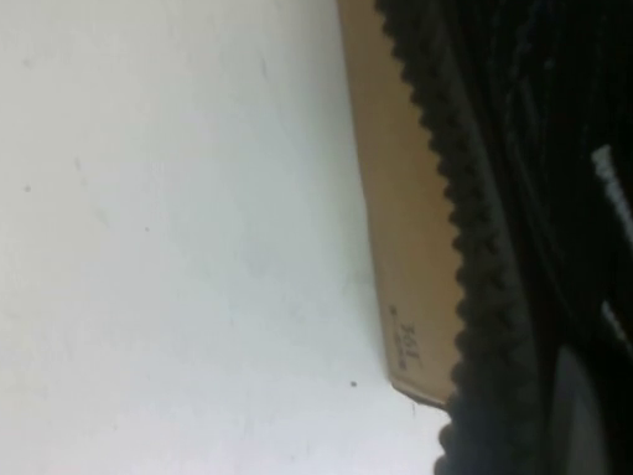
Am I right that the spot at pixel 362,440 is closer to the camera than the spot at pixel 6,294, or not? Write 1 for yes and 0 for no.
0

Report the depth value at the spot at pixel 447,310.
36.8 cm.

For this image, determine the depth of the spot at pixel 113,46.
35.3 cm.

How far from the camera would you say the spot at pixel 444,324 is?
37.2 cm.

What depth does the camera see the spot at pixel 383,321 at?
42.5 cm.

